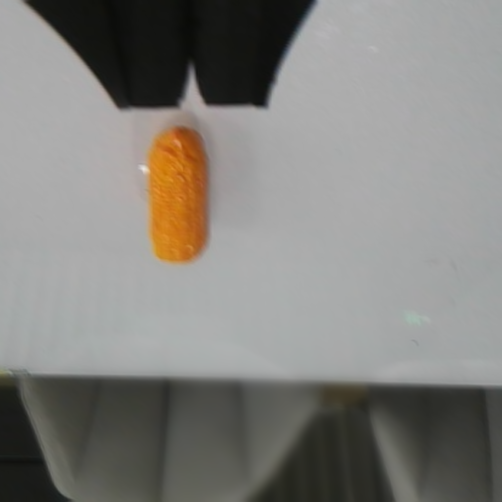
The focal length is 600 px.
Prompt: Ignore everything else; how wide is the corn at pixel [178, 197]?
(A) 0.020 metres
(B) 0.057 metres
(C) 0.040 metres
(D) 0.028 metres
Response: C

